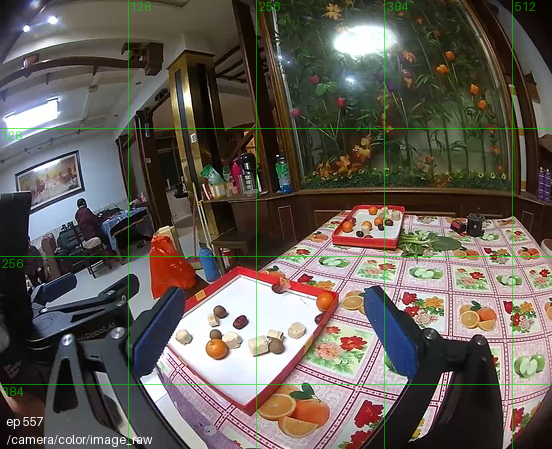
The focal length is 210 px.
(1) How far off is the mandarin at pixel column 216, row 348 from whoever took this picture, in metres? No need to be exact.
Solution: 0.3 m
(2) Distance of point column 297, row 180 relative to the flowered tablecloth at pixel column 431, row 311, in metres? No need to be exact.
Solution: 1.5 m
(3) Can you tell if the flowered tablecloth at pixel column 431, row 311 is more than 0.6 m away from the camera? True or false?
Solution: False
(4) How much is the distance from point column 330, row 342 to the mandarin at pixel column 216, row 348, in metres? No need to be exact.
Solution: 0.2 m
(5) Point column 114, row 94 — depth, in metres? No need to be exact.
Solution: 2.3 m
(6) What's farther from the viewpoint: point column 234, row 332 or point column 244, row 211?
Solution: Point column 244, row 211
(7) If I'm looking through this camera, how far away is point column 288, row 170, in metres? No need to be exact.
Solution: 1.6 m
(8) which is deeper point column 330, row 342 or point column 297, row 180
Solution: Point column 297, row 180
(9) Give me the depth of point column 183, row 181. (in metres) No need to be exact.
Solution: 5.1 m
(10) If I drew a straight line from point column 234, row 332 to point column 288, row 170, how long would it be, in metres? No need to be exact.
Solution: 1.5 m
